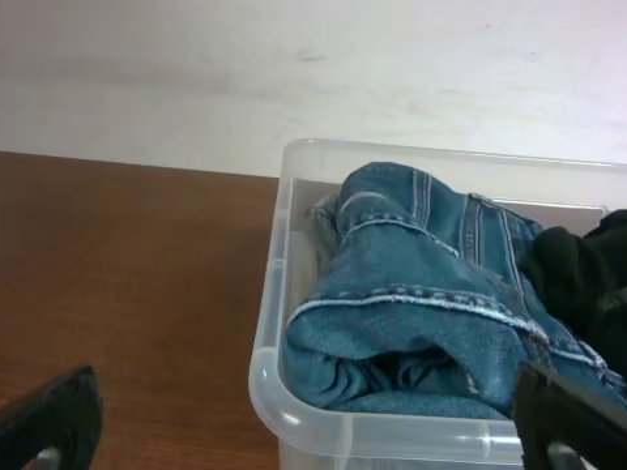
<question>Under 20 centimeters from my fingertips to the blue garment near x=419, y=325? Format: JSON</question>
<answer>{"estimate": true}</answer>
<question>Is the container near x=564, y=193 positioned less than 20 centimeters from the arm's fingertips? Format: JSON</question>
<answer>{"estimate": false}</answer>
